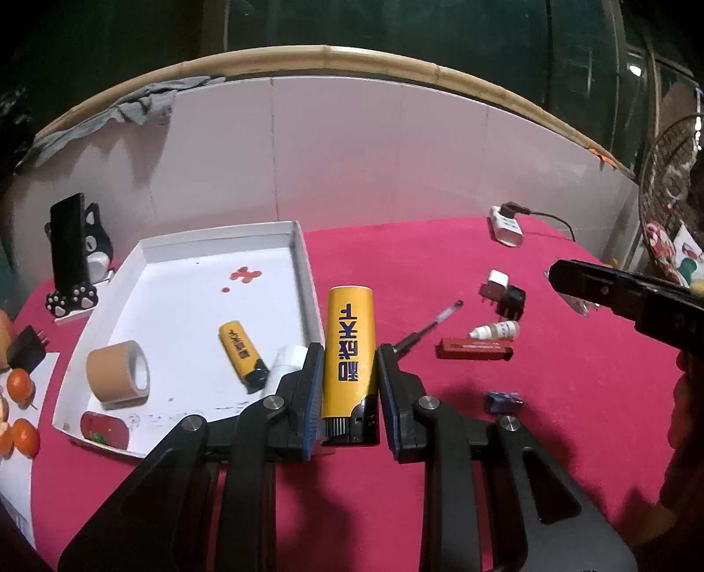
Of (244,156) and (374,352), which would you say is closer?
(374,352)

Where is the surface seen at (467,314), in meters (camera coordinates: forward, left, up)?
(0.292, -0.138, -0.030)

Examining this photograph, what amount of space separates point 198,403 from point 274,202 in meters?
0.304

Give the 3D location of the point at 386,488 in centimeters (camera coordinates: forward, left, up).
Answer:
(14.9, -2.7, -13.9)

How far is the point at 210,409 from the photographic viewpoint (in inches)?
7.30

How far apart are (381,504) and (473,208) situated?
54.5cm

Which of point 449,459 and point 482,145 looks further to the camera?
point 482,145

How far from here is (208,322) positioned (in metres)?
0.262

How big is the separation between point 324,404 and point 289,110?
1.209 ft

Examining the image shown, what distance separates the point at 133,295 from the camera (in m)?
0.281

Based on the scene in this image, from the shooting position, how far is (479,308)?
0.301 meters

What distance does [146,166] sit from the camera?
0.919ft

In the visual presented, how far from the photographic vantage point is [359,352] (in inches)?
4.54

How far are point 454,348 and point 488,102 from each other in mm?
529

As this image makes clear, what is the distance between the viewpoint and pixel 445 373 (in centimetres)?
22.9

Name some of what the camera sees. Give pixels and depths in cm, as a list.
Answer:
- yellow lighter [348,348]: 11.6 cm

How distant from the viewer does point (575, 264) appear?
0.359ft

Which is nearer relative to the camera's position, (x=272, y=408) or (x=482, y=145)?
(x=272, y=408)
